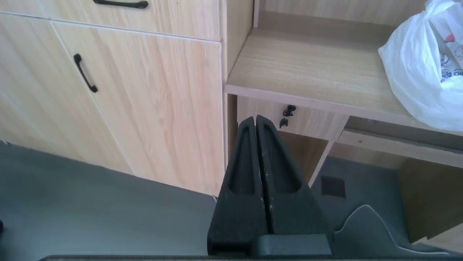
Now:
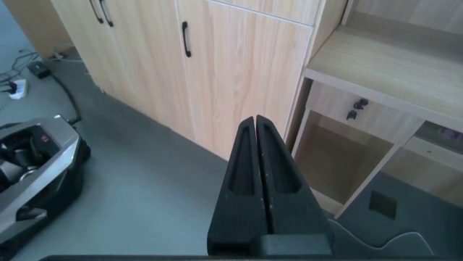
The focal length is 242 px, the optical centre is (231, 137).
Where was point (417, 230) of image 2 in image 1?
[366, 203]
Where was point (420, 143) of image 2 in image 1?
[351, 135]
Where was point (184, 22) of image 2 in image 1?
[76, 55]
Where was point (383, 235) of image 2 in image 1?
[339, 217]
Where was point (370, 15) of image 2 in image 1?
[280, 12]
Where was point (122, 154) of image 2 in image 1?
[49, 213]
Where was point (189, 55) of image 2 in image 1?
[94, 90]
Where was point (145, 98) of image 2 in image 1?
[61, 142]
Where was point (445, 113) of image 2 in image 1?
[365, 106]
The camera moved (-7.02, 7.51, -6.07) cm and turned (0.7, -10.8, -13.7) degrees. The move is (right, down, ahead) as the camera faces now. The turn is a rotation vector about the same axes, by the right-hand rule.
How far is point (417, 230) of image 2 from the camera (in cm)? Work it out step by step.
Match in image 1: (366, 203)
Lens distortion: small
Without the rotation = (366, 203) rotated by (-0.7, 10.8, 13.7) degrees = (410, 255)
Shift in y = 255 - 230 = 25 px
Pixels from centre = 255 - 137 = 118 px
Depth = (focal length · move down - pixels from centre · move ahead) / shift = (242 · 7.51 - 118 · (-6.07)) / 25 = (1817.42 - (-716.26)) / 25 = 2533.68 / 25 = 101.3 cm
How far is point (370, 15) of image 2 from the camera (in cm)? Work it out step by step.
Match in image 1: (280, 12)
Lens distortion: small
Without the rotation = (280, 12) rotated by (-0.7, 10.8, 13.7) degrees = (360, 29)
Shift in y = 29 - 15 = 14 px
Pixels from centre = 29 - 137 = -108 px
Depth = (focal length · move down - pixels from centre · move ahead) / shift = (242 · 7.51 - (-108) · (-6.07)) / 14 = (1817.42 - 655.56) / 14 = 1161.86 / 14 = 83.0 cm
